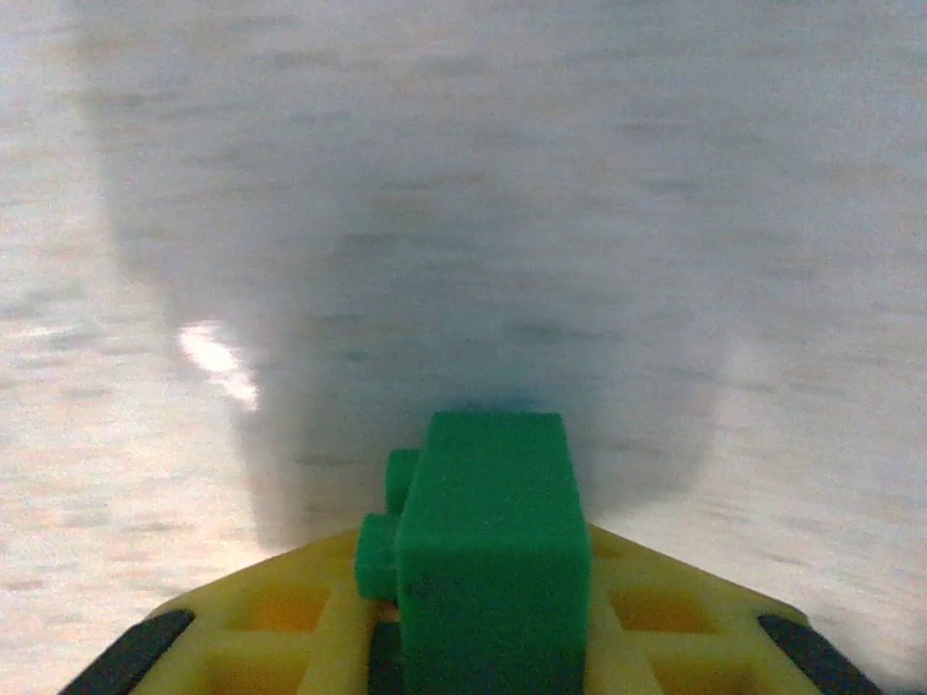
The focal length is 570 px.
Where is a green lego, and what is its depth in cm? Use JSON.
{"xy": [478, 546], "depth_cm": 5.9}
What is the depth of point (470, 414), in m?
0.087
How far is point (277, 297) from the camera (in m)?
0.082
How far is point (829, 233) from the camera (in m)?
0.086
